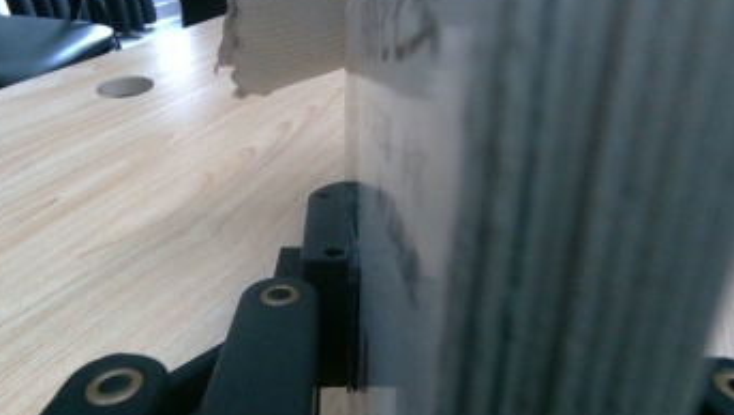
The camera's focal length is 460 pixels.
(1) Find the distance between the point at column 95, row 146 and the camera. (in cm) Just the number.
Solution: 32.5
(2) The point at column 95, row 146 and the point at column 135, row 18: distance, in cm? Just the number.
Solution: 233.4
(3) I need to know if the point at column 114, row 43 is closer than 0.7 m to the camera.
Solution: No.
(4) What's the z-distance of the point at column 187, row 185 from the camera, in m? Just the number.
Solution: 0.295
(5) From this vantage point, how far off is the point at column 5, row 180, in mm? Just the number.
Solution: 285
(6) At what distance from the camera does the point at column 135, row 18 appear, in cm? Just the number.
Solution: 224.6
